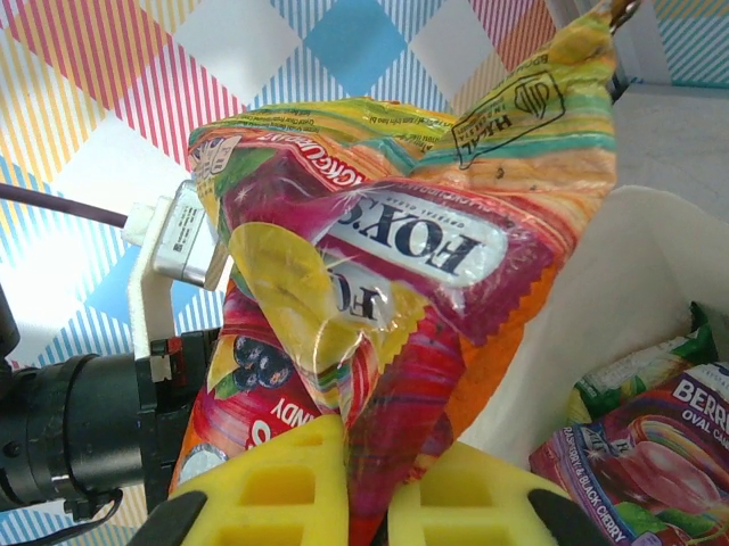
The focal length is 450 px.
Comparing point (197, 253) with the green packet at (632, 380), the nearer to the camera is point (197, 253).
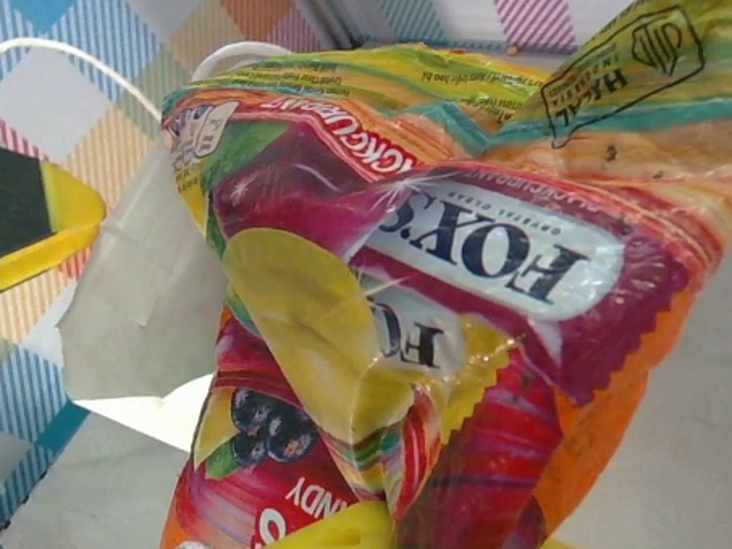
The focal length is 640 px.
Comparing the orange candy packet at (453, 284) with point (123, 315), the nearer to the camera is the orange candy packet at (453, 284).
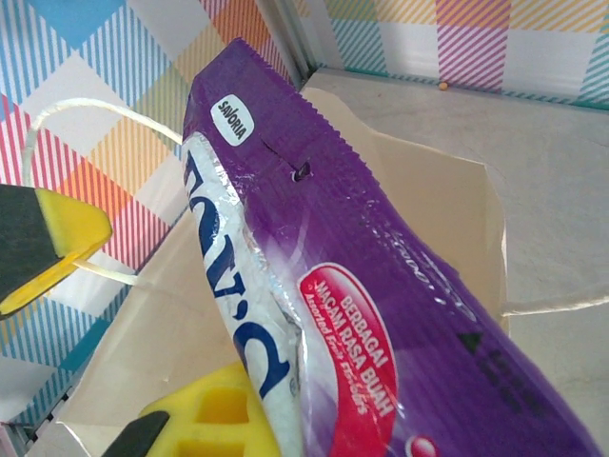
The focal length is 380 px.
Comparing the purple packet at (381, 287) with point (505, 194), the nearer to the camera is the purple packet at (381, 287).
